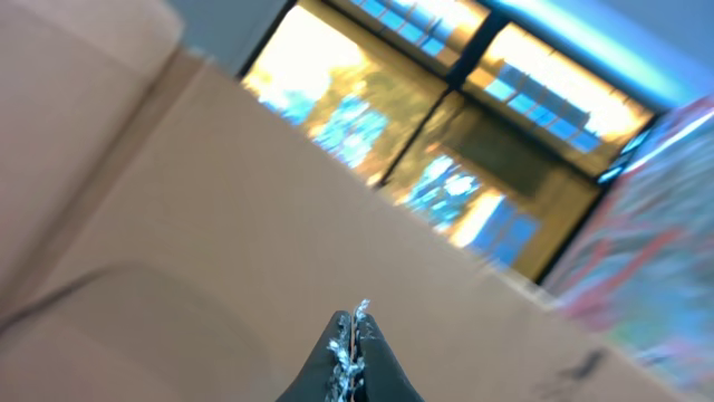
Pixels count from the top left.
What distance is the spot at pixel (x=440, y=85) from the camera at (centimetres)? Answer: 246.2 centimetres
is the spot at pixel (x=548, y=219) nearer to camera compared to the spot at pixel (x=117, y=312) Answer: no
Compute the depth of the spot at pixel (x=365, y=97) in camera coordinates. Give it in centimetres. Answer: 249.7 centimetres
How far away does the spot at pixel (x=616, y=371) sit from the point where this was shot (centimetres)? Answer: 62.6 centimetres
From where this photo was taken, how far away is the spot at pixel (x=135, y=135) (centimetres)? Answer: 61.8 centimetres
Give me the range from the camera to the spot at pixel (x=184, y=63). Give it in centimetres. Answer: 61.6 centimetres
